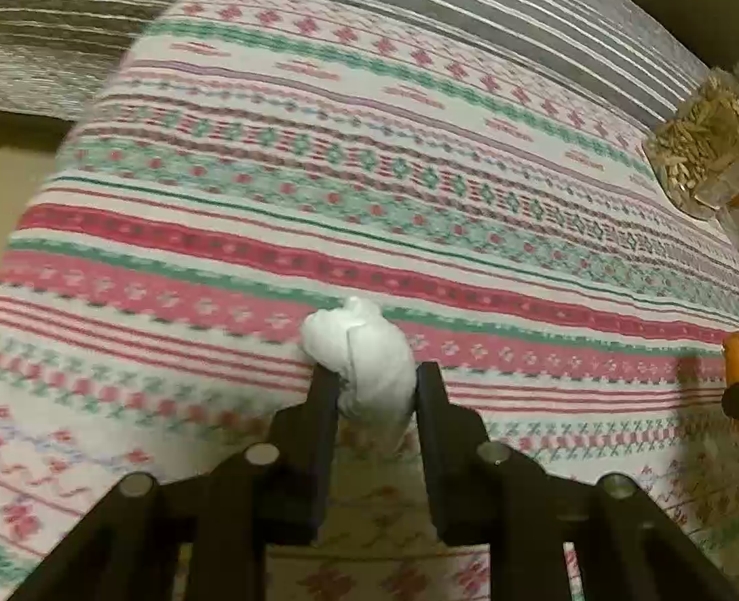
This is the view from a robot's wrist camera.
1. Compare the crumpled white tissue ball at (362, 361) with the patterned tablecloth at (394, 198): which one is closer to the camera? Answer in a sentence.
It looks like the crumpled white tissue ball is nearer.
2. Depth difference? pixel (235, 190) vs. pixel (345, 486). Tell me briefly.
Looks like 3.7 centimetres.
3. I'd like the distance from the camera to pixel (597, 414). Answer in a sentence.
The camera is 18.4 centimetres from pixel (597, 414).
4. What's the distance from my viewpoint to pixel (112, 245)? Tell me briefly.
Close to 14.8 centimetres.
5. Based on this photo, what's the distance between pixel (81, 473) and pixel (514, 147)? Tell me briefly.
Roughly 29.3 centimetres in a straight line.
6. Is pixel (389, 584) more distant from the camera than 30 centimetres? (yes/no)
No
7. Please report the distance between the lens and pixel (514, 147). Answer in a sentence.
Its depth is about 25.3 centimetres.
8. Estimate the distance from the camera to pixel (81, 473). Answer in a sentence.
Pixel (81, 473) sits about 11.0 centimetres away.
